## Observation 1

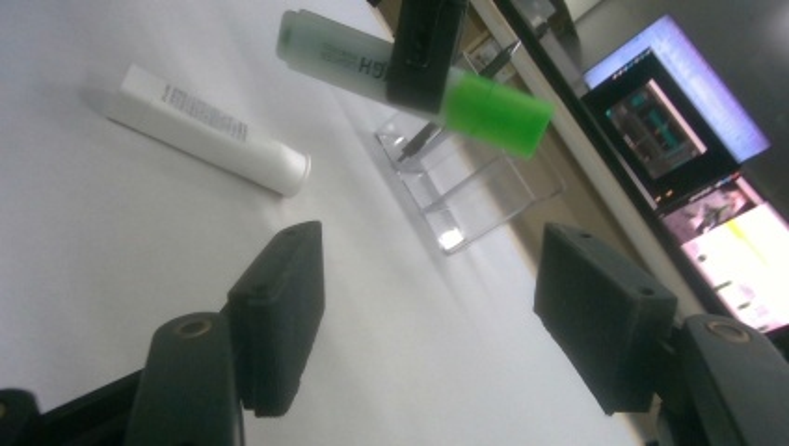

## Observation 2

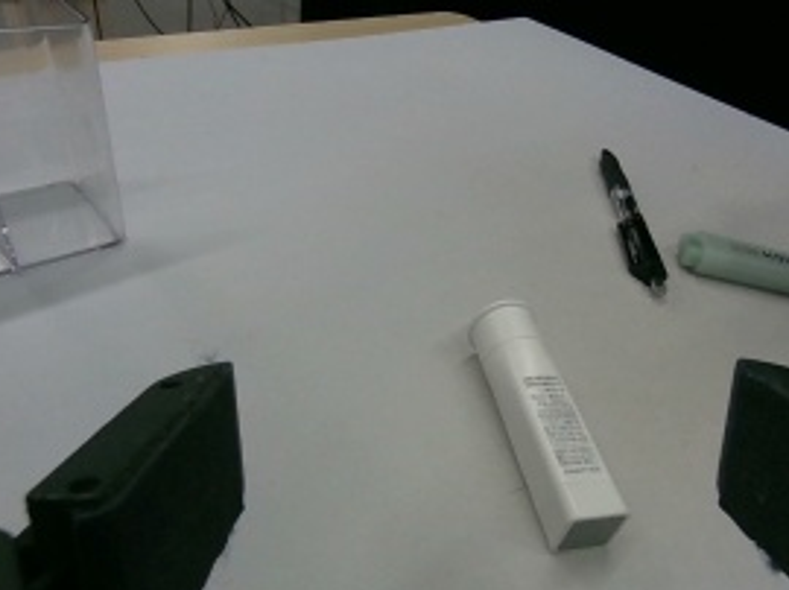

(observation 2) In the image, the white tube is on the right.
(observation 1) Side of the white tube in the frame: left.
